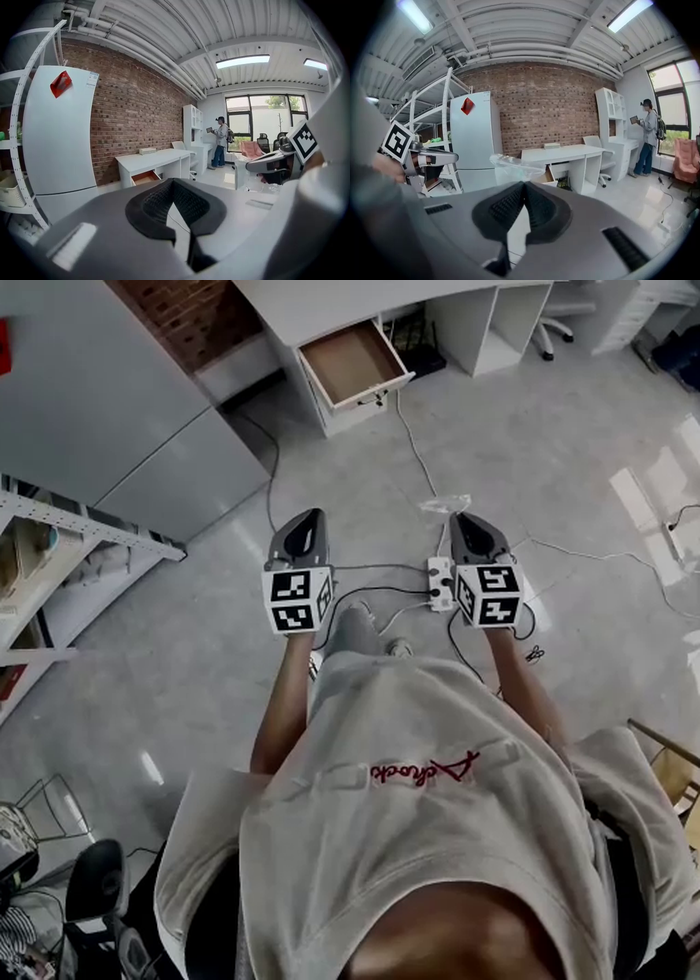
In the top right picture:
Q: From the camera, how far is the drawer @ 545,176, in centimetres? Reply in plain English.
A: From where the picture was taken, the drawer @ 545,176 is about 96.5 cm away.
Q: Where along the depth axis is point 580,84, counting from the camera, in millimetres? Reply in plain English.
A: The depth of point 580,84 is 1447 mm.
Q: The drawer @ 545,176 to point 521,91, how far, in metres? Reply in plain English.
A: The 3D distance between the drawer @ 545,176 and point 521,91 comes to 1.428 m.
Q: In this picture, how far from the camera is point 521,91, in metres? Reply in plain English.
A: Looking through the camera, point 521,91 is about 1.372 m away.
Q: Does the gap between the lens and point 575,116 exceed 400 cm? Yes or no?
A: no
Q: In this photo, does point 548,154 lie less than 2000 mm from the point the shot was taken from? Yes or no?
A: yes
